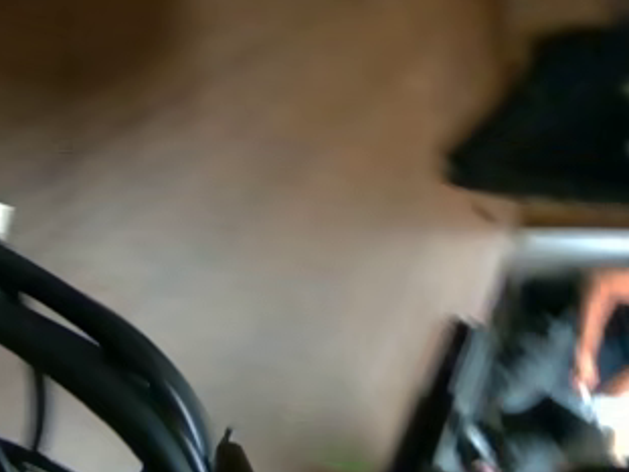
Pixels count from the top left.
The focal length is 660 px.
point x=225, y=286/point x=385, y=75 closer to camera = Point x=225, y=286
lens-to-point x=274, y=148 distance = 34.1 cm
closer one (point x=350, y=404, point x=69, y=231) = Point x=69, y=231
